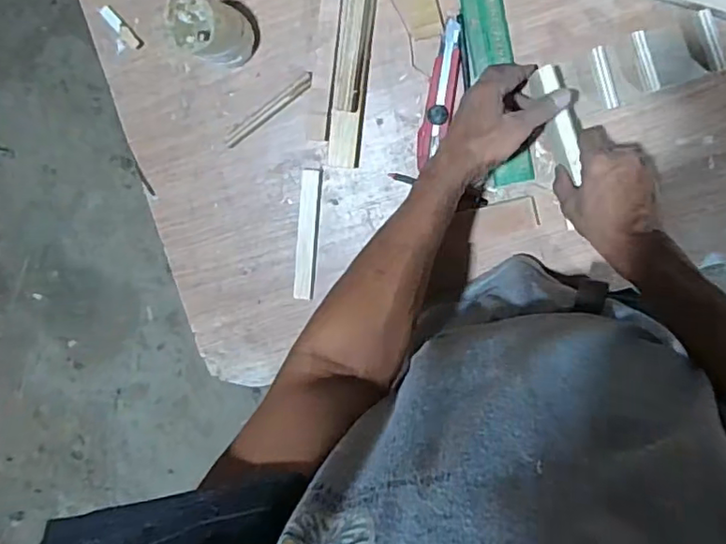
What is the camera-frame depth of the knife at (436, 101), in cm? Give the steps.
Opposite edges: (458, 16), (422, 169)
Real size across the view ≈ 17.3 cm
Apparent size = √((458 - 422)² + (169 - 16)²) = 157 px
Focal length ≈ 580 px
Distance from the camera = focal length · real size / apparent size = 580 · 17.3 / 157 = 63.9 cm
